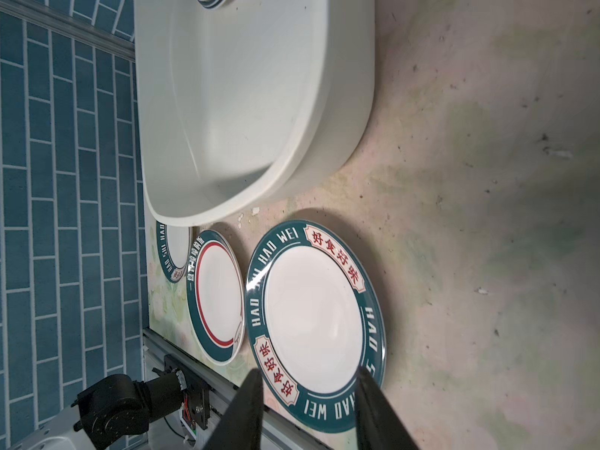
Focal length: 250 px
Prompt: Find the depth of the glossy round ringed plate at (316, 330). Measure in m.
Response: Approx. 0.246 m

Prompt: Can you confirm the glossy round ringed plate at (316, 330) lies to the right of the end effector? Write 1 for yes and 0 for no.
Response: 1

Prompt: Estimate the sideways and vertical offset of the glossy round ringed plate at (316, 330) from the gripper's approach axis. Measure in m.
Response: Right: 0.015 m, down: 0.101 m

